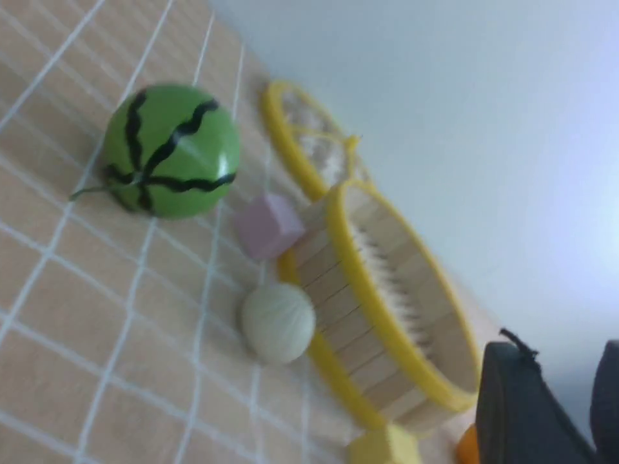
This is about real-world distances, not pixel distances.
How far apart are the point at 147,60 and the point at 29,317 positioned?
293 mm

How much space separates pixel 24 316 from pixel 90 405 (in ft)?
0.152

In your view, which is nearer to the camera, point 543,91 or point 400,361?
point 400,361

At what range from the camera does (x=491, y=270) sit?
3.159ft

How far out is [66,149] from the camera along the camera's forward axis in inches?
13.10

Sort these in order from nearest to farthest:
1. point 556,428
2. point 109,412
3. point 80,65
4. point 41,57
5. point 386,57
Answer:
point 556,428, point 109,412, point 41,57, point 80,65, point 386,57

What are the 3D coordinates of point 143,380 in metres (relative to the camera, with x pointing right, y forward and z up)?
(-0.078, 0.280, -0.071)

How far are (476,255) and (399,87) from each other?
325mm

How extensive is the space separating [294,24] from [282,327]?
0.476 meters

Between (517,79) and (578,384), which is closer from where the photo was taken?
(517,79)

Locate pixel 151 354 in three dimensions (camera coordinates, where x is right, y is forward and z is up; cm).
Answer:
(-7.9, 29.4, -6.1)

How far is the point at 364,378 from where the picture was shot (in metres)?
0.418

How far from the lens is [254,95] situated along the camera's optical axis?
654mm

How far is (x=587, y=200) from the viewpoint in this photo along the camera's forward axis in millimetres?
880

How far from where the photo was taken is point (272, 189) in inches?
21.43

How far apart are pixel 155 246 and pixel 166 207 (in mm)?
29

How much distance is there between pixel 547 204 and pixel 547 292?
7.53 inches

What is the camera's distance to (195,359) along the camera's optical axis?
0.319m

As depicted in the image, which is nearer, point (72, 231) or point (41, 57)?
point (72, 231)

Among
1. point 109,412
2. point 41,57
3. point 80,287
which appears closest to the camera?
point 109,412

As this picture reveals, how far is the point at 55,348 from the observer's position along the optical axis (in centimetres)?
25.1

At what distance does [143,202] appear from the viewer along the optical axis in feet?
1.079

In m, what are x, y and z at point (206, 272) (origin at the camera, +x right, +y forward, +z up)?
(-0.066, 0.375, -0.026)
